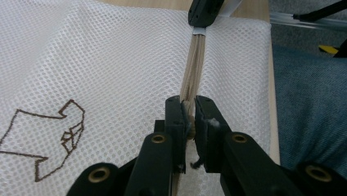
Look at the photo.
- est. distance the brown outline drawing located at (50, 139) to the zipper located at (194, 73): 13 centimetres.
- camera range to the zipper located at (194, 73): 16 centimetres.
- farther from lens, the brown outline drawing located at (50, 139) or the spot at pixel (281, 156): The spot at pixel (281, 156).
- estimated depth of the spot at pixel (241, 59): 16 centimetres.
